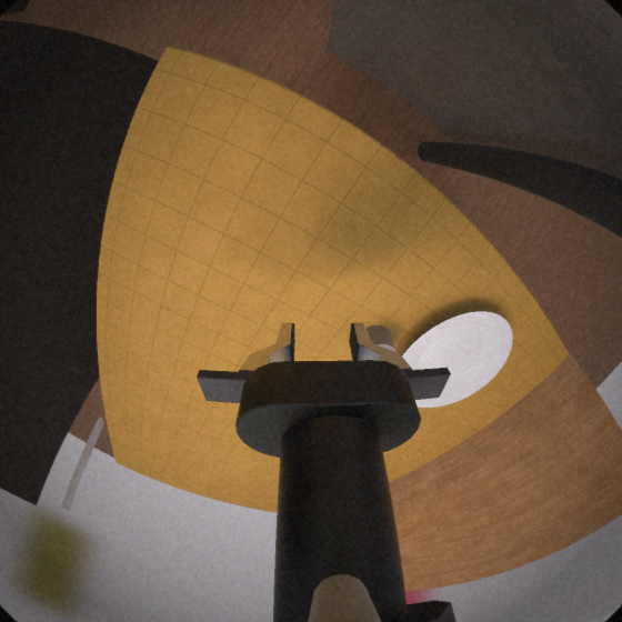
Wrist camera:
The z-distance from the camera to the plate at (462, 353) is 29 cm.
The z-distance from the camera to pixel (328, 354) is 29 cm.
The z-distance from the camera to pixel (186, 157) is 17 cm.
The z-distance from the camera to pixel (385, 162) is 18 cm.
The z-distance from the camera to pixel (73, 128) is 21 cm.
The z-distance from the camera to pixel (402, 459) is 48 cm.
